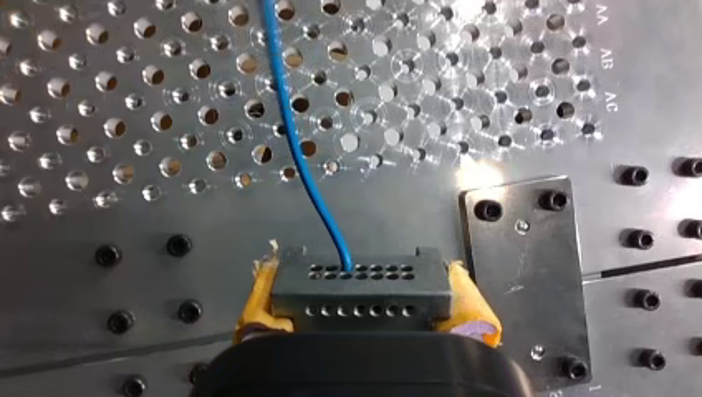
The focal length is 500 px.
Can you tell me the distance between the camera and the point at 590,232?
23.6 cm

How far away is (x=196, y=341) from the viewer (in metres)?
0.226

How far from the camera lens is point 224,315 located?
22.6 cm

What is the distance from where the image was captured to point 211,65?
217 millimetres

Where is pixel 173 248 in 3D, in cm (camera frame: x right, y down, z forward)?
(-7.9, 1.6, 21.9)

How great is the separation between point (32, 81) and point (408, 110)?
16.2cm

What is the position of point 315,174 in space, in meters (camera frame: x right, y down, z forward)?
(-0.017, -0.017, 0.224)

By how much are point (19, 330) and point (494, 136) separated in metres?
0.229

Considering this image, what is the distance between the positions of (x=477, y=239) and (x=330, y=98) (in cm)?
9.2

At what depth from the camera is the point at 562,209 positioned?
224mm

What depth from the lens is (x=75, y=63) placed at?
21.4 cm

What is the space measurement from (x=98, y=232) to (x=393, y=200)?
131 mm

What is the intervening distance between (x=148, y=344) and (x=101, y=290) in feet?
0.104

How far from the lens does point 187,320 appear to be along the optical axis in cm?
22.3

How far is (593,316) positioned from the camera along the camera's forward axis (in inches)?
9.43

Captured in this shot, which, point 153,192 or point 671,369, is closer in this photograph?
point 153,192

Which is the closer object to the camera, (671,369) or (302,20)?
(302,20)

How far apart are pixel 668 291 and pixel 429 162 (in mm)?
133

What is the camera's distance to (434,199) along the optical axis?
230 mm

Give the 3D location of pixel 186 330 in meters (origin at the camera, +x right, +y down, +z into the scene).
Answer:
(-0.075, 0.053, 0.225)
